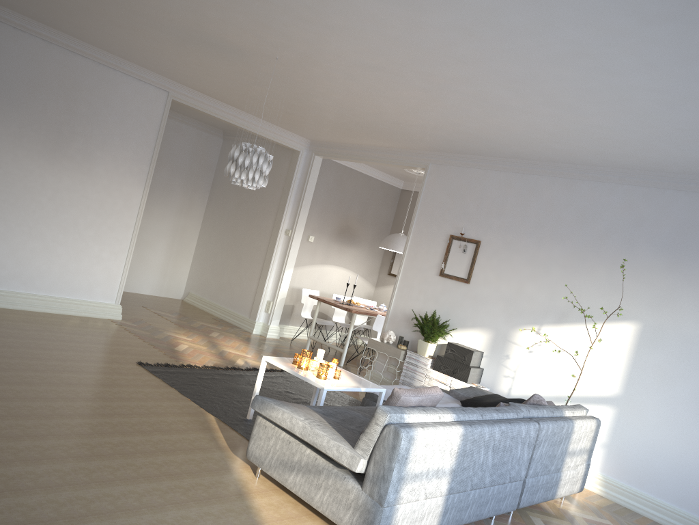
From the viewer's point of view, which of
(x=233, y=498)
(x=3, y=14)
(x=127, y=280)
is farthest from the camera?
(x=127, y=280)

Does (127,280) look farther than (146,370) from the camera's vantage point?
Yes

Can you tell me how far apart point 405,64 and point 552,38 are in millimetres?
1239

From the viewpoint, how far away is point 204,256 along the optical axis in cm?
958

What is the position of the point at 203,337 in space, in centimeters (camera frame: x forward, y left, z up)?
(728, 176, -78)

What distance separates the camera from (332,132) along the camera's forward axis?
7.32m

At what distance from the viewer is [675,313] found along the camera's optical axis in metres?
5.00

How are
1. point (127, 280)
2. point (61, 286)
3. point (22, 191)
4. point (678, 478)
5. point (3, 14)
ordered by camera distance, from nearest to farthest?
1. point (678, 478)
2. point (3, 14)
3. point (22, 191)
4. point (61, 286)
5. point (127, 280)

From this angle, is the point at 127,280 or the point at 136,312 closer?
the point at 136,312

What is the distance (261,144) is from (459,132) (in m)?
4.14

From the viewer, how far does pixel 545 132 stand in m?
4.91

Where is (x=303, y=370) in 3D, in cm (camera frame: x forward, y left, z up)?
(451, 34, -73)

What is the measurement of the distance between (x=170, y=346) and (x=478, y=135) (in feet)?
12.4

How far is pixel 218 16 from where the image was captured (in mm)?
4211

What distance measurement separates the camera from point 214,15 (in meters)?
4.20

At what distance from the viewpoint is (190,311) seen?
8.91 metres

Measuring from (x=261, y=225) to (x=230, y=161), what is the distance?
157 inches

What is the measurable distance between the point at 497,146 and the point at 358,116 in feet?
4.61

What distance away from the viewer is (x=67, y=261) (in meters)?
6.49

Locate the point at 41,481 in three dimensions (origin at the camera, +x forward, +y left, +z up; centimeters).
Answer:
(291, 148, -100)

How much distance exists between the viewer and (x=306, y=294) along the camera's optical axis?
28.2 feet

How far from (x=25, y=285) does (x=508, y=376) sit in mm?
4984

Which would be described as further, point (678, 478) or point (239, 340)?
point (239, 340)
